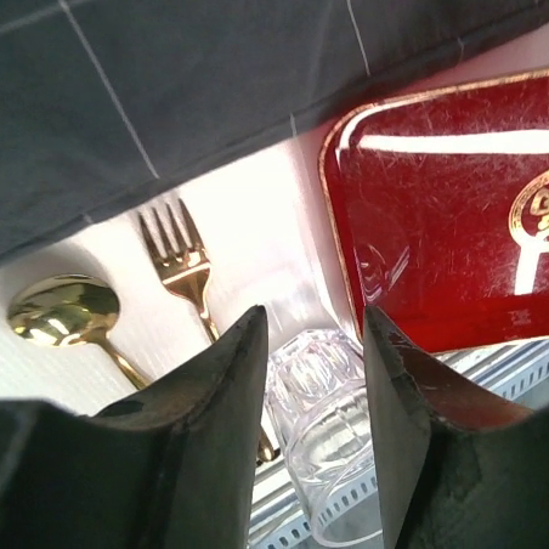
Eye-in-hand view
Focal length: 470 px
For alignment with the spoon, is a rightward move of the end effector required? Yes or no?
no
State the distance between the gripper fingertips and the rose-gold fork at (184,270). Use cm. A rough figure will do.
9 cm
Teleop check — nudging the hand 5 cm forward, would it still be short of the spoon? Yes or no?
no
